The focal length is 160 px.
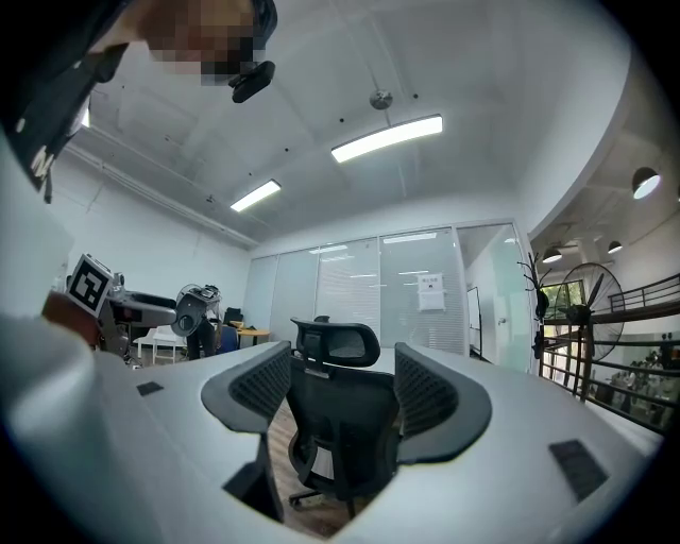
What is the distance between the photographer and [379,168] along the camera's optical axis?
228.7cm

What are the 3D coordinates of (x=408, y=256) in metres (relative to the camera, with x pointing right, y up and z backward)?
(0.860, 0.163, -2.001)

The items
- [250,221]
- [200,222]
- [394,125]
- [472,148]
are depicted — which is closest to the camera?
[394,125]

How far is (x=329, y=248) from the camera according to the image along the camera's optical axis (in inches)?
101.73

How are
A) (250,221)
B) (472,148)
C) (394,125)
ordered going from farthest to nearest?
1. (250,221)
2. (472,148)
3. (394,125)

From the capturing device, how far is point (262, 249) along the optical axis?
336.7cm

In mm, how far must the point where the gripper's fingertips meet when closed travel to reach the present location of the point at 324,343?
405

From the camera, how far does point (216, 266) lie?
285.9cm

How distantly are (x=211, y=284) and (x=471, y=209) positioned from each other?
457.4 centimetres

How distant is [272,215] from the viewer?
342.6cm

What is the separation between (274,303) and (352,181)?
101.44 inches

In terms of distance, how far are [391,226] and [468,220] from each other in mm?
1034

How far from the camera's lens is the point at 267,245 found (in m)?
3.33

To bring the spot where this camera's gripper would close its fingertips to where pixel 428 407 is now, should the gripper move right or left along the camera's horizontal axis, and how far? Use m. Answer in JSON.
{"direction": "right", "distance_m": 0.053}

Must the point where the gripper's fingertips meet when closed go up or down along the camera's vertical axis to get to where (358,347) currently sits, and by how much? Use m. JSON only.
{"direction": "down", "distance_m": 0.191}

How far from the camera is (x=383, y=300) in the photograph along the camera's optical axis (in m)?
2.01

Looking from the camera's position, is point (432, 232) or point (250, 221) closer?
point (432, 232)

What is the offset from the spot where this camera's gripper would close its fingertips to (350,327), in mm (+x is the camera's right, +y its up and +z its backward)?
(29, -123, -356)

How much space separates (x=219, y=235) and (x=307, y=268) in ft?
7.54

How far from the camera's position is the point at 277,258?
305.2 centimetres

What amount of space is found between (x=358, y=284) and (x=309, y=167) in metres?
2.08

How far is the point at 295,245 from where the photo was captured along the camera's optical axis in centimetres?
291.7

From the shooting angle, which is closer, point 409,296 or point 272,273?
point 409,296

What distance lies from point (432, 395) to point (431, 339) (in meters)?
2.00

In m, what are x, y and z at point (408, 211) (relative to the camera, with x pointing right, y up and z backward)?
(0.940, 0.816, -2.123)

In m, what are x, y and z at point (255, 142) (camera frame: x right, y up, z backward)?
(-1.380, 2.003, -1.970)

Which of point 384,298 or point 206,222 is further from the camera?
point 206,222
